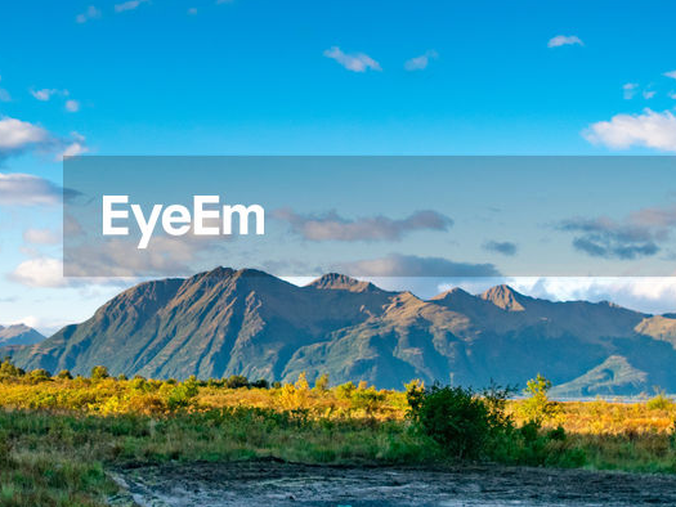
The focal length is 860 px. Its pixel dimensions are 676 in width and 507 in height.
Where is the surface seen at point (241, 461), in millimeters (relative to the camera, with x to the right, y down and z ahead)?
(-3505, 7462, 31006)

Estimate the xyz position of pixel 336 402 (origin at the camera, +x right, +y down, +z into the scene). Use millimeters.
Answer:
(-187, 11101, 64515)

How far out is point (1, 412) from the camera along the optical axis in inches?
1865

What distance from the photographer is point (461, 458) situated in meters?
31.0

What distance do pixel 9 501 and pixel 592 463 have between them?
19361mm

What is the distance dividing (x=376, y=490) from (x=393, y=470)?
6083 millimetres

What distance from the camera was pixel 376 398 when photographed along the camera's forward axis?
68391 mm

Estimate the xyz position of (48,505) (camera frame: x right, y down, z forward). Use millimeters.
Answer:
(-5699, 4940, 16863)

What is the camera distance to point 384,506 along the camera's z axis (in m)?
18.5

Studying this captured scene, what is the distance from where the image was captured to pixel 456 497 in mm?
19814

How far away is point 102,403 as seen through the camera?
58778 millimetres

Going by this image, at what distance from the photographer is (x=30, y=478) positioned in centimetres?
2118

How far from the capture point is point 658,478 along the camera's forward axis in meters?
24.1

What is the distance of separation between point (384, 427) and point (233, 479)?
65.2 feet

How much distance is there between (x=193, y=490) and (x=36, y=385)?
199ft

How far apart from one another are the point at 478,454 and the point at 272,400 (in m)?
37.4

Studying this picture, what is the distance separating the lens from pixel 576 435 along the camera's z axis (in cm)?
3825

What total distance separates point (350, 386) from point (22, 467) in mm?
49788
